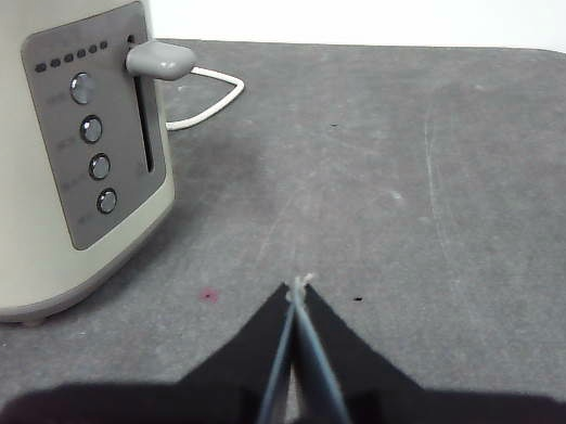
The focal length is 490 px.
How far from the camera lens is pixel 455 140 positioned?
0.458 metres

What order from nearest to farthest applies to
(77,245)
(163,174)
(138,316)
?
1. (77,245)
2. (138,316)
3. (163,174)

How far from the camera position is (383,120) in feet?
1.623

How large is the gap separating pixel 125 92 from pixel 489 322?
0.233 m

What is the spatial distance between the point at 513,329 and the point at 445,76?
0.416m

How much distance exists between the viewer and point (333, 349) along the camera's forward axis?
9.3cm

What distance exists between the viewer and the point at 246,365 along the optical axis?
0.285ft

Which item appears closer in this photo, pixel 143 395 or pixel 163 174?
pixel 143 395

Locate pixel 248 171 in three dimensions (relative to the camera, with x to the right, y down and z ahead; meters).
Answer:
(-0.028, -0.034, 0.407)

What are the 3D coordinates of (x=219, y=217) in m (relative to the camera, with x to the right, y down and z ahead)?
(-0.046, 0.004, 0.354)

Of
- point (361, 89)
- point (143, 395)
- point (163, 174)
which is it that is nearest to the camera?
point (143, 395)

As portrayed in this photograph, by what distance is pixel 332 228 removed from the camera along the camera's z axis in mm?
344

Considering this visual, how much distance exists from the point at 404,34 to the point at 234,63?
0.262m

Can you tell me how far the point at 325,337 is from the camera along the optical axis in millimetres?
98

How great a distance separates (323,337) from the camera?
0.098 meters

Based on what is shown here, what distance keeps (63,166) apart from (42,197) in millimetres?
17

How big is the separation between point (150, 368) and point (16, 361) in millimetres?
67

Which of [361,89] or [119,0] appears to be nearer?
[119,0]

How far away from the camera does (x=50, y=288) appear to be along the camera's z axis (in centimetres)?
24.9

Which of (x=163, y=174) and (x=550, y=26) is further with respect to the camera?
(x=550, y=26)

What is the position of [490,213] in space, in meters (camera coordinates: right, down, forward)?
(0.155, 0.001, 0.361)

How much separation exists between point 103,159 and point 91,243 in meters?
0.044

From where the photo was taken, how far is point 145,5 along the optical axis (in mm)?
253
